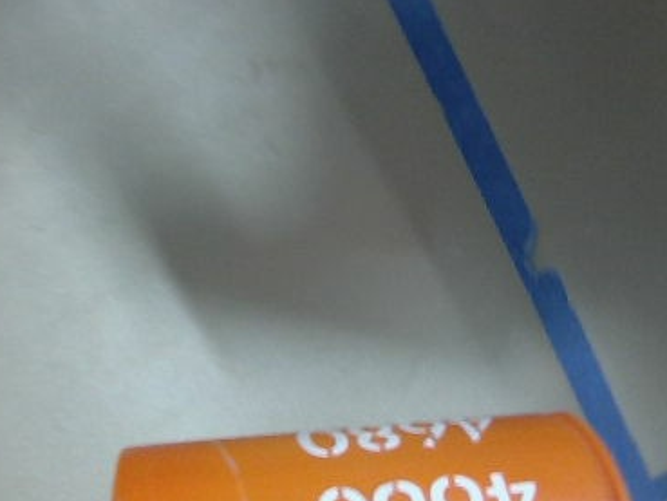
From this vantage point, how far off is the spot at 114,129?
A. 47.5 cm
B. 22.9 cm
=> B
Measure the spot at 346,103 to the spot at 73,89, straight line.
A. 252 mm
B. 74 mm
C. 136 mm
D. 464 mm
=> B
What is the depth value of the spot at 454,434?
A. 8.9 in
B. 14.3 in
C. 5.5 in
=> C
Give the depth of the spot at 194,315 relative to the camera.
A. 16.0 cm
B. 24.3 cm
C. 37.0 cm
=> B
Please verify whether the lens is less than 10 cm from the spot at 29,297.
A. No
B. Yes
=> A
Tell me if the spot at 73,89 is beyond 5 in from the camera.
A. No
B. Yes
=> B
